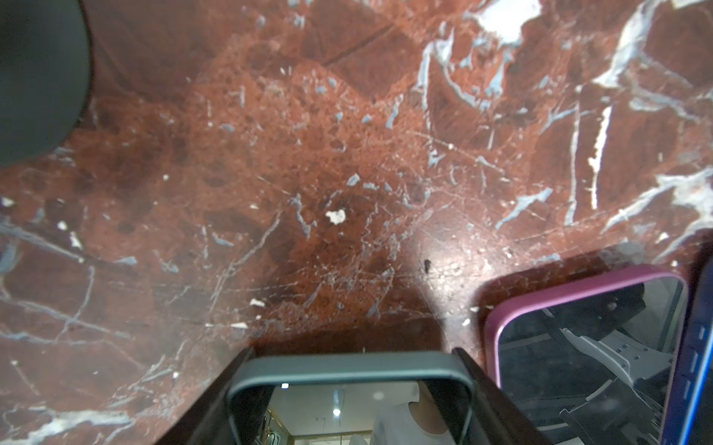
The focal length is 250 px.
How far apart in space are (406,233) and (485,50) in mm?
58

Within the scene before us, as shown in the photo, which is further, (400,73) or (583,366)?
(583,366)

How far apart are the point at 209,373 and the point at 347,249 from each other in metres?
0.072

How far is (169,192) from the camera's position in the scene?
79 millimetres

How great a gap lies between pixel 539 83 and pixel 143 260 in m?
0.140

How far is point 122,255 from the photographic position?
0.274ft

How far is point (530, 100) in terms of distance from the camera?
0.079 metres

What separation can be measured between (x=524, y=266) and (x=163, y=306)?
133 mm

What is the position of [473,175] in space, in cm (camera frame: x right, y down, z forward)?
(4.0, -1.4, 8.5)

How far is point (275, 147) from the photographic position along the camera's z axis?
7.8 centimetres

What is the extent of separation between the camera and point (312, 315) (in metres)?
0.094

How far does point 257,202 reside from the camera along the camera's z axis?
3.23 inches

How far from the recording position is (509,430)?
60 mm

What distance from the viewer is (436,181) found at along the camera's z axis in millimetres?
84

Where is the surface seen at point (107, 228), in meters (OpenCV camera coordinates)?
(-0.080, 0.002, 0.081)

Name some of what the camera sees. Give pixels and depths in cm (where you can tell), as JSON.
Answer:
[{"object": "phone", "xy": [349, 367]}, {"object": "counter", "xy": [309, 173], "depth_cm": 8.1}]
